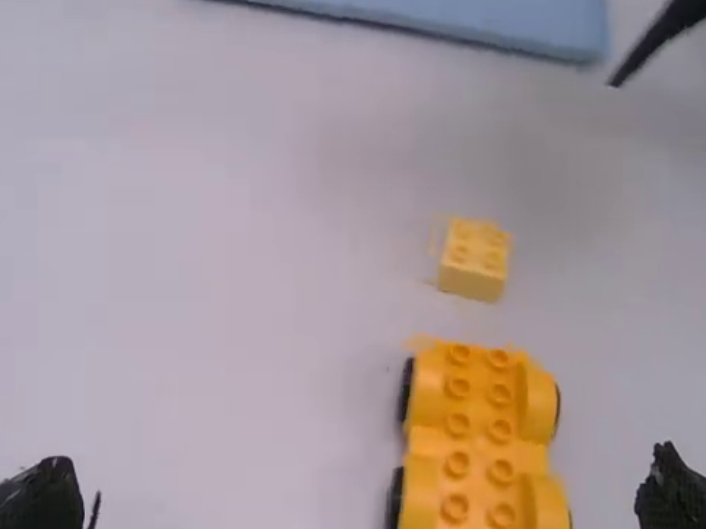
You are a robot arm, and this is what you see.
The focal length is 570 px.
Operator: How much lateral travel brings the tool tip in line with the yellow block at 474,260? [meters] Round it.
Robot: 0.06 m right to line up with the yellow block at 474,260.
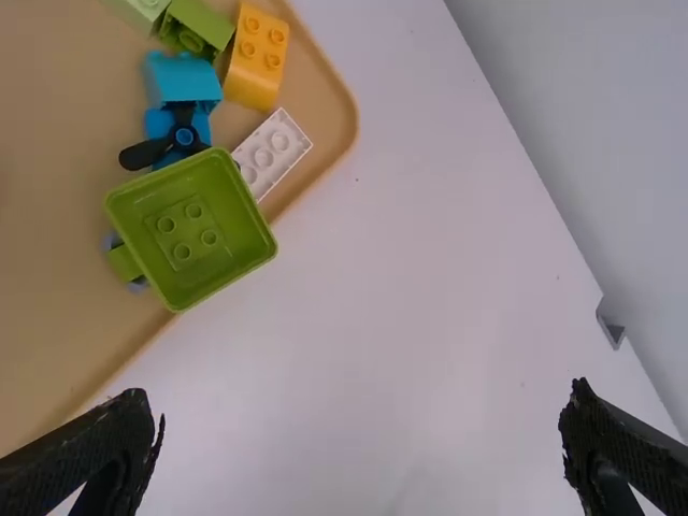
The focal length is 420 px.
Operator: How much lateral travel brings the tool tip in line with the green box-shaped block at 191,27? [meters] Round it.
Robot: 0.09 m left to line up with the green box-shaped block at 191,27.
